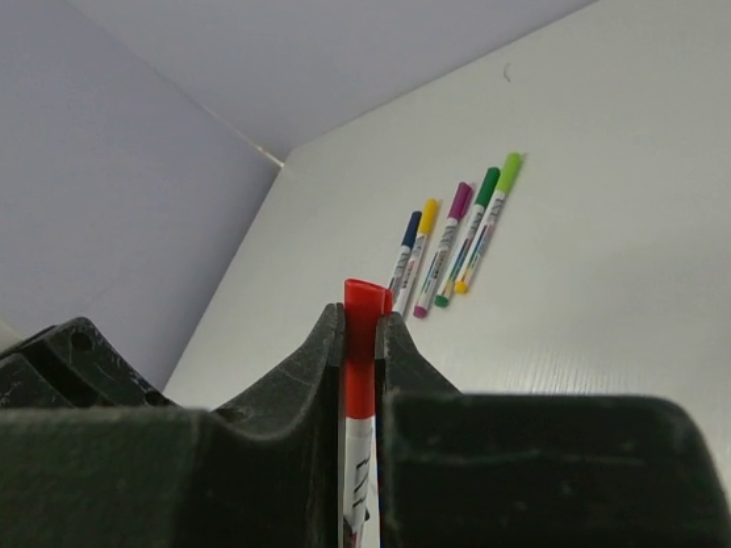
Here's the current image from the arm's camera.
* **viewer distance to pixel (x=401, y=171):** 23.7 in
* **3D dist pixel (x=243, y=114) to pixel (x=698, y=322):** 31.0 in
* **depth reading for pixel (x=243, y=114):** 34.9 in
